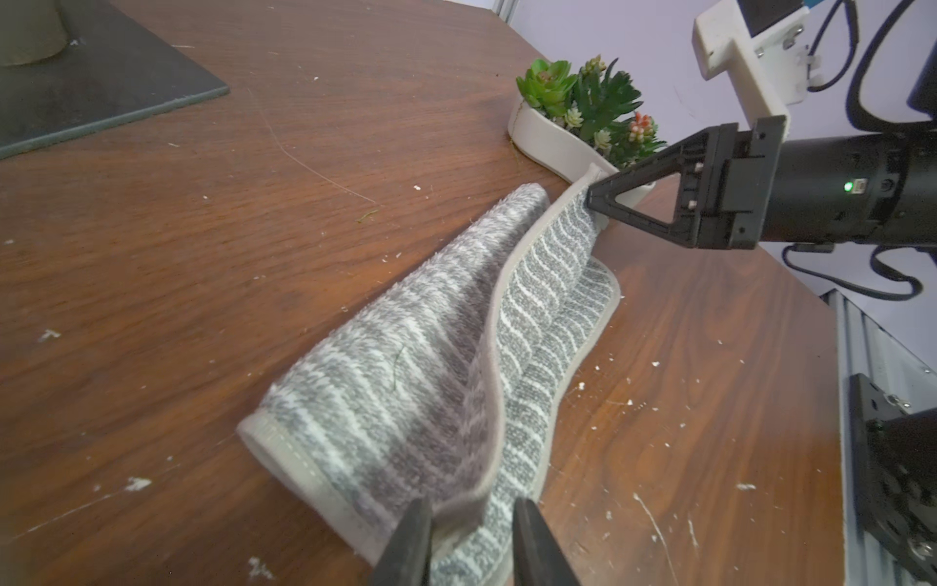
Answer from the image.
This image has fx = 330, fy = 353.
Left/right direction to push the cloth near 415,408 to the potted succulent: right.
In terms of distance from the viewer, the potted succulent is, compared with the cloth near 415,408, farther.
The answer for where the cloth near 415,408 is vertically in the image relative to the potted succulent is down.
